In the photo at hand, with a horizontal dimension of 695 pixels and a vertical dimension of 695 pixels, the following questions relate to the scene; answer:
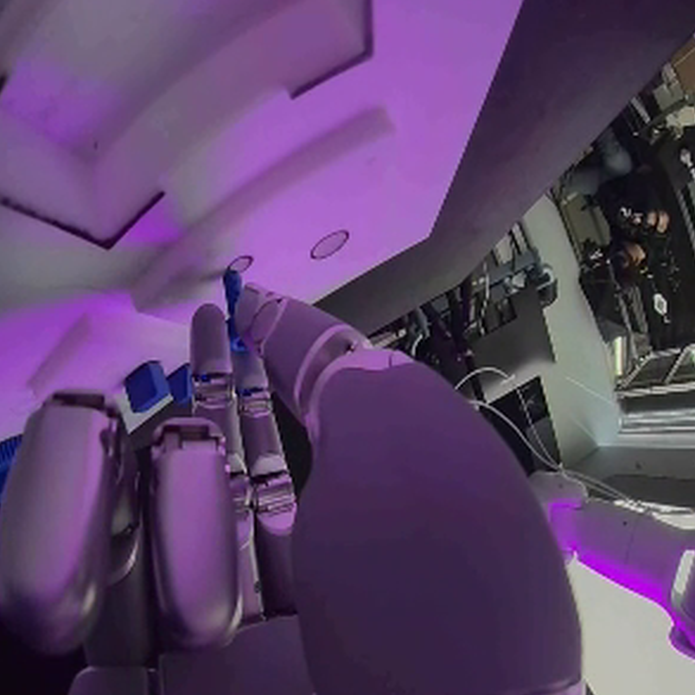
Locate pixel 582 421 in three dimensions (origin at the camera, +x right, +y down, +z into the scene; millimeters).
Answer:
(2325, 468, 2648)

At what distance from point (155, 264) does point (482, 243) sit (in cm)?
41.1

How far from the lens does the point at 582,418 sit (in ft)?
8.687

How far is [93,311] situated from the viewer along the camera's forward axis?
10.0 centimetres

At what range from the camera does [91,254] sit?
7.9 centimetres

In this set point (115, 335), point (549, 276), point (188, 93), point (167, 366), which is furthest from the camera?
point (549, 276)

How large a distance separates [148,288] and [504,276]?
1.562 meters

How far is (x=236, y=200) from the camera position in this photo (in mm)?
102

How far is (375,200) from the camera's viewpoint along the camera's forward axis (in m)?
0.155

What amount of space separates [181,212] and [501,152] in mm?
189

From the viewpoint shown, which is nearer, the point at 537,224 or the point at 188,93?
the point at 188,93

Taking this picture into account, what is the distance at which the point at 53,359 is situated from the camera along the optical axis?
0.327 feet

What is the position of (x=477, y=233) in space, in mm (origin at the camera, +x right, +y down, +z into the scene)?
(151, -110, 355)

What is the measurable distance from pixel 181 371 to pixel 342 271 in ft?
0.401

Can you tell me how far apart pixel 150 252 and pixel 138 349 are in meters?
0.060

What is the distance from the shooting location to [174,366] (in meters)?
0.182

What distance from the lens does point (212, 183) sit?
9.1cm

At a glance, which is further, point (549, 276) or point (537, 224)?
point (537, 224)

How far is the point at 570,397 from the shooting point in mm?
2673

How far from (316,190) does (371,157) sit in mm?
24

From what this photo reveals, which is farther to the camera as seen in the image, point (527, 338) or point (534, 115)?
point (527, 338)

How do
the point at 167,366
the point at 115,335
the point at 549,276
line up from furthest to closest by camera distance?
the point at 549,276, the point at 167,366, the point at 115,335

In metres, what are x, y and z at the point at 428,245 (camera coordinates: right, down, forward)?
(0.077, -0.080, 0.302)
